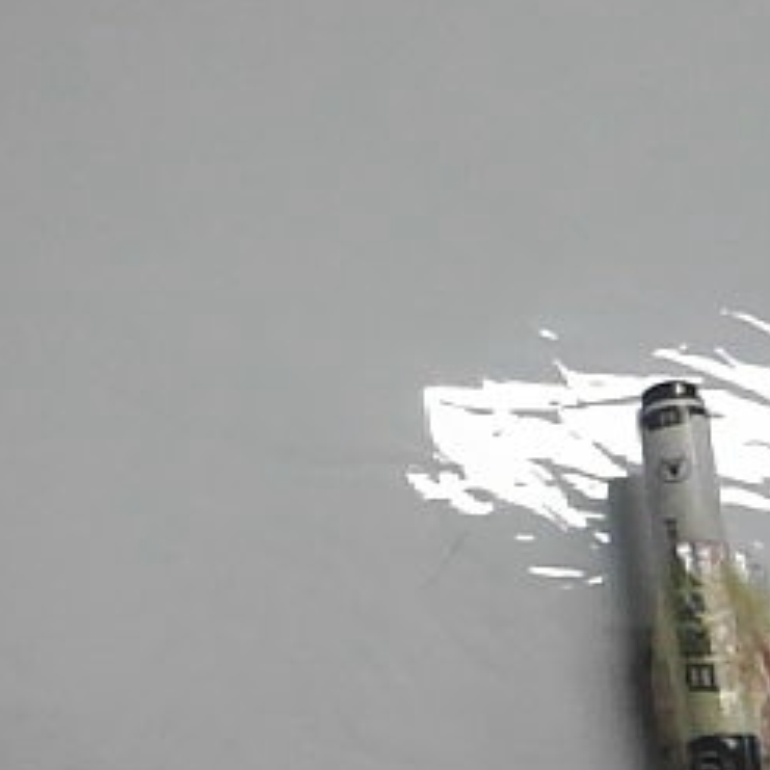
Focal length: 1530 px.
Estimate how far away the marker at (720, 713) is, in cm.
29.1
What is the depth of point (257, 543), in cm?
34.3
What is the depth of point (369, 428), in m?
0.356
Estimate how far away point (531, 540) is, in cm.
34.3
